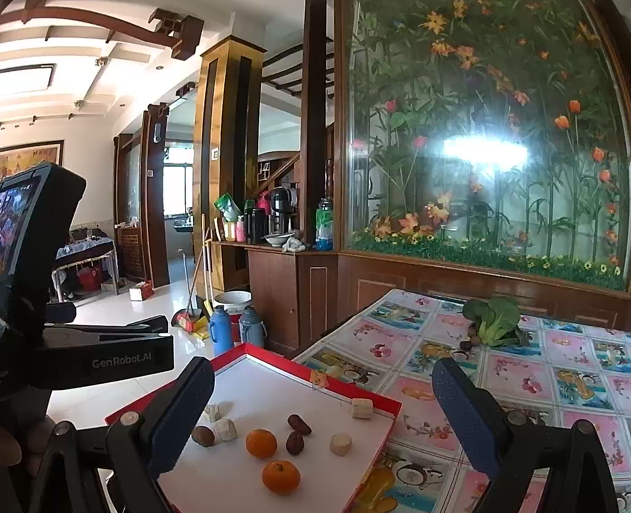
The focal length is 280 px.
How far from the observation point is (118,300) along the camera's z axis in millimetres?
2762

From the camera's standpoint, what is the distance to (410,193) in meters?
1.437

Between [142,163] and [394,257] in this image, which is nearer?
[394,257]

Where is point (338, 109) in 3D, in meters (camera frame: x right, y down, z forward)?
(0.134, -0.901, 1.532)

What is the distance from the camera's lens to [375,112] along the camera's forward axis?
4.805 ft

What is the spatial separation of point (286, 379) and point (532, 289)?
4.263 feet

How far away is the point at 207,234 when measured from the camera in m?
2.126

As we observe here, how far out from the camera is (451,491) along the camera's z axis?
0.585ft

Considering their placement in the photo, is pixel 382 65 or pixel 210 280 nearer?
pixel 382 65

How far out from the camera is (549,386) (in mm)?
304

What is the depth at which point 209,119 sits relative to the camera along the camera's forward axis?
6.672ft

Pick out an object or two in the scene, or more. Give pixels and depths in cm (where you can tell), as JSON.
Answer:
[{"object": "round brown fruit", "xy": [203, 436], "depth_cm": 23.4}, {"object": "table", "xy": [574, 381]}]

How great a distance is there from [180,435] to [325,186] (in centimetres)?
181.7

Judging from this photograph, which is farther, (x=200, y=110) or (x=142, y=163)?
(x=142, y=163)

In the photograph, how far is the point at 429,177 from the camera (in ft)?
4.489

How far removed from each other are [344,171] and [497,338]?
1.335 m

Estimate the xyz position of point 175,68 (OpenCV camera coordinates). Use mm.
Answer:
(-1652, -2272, 2453)

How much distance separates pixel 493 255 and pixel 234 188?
1.907 metres
